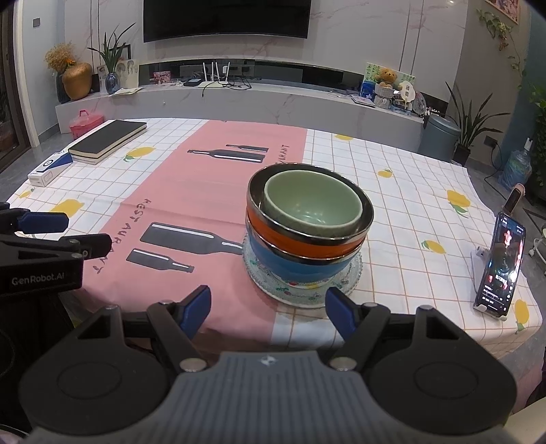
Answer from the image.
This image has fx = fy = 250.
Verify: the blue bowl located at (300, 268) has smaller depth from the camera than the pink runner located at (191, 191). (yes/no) yes
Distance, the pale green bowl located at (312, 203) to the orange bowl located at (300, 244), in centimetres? 6.9 cm
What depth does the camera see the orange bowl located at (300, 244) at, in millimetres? 201 mm
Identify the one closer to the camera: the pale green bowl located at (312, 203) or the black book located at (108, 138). the pale green bowl
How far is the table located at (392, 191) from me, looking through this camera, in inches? 18.7 in
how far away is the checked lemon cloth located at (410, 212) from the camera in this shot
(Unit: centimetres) 42.9 cm
